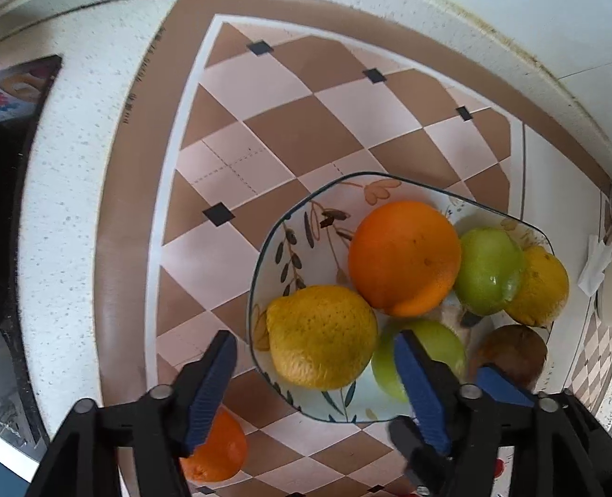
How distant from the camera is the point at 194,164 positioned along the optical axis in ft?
0.535

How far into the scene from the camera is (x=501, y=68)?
0.180 m

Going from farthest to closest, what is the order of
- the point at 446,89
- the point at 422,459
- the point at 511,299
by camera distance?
the point at 446,89, the point at 511,299, the point at 422,459

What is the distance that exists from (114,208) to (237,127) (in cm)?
9.5

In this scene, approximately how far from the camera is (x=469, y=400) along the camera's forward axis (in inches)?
2.61

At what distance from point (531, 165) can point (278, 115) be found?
0.244 meters

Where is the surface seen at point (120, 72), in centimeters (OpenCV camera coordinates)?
(-13.3, -12.7, 14.6)

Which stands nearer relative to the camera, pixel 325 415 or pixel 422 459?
pixel 422 459

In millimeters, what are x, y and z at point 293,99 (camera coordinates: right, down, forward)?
(-9, -98, 170)

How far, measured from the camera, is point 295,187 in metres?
0.175

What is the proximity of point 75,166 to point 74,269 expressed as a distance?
0.233 ft

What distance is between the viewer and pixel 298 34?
0.545ft

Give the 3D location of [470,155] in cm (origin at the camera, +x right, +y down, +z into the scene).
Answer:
(13.3, -7.6, 19.7)

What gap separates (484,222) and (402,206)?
0.086m

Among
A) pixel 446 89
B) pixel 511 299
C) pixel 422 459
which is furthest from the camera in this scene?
pixel 446 89

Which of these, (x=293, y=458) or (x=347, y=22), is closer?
(x=347, y=22)

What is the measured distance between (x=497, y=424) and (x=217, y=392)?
91 millimetres

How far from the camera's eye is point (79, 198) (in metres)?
0.149

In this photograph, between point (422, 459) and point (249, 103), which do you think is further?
point (249, 103)

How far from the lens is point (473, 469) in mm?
42

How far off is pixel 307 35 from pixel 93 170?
176 mm

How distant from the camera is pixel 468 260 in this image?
156 mm

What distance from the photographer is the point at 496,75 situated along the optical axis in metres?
0.193
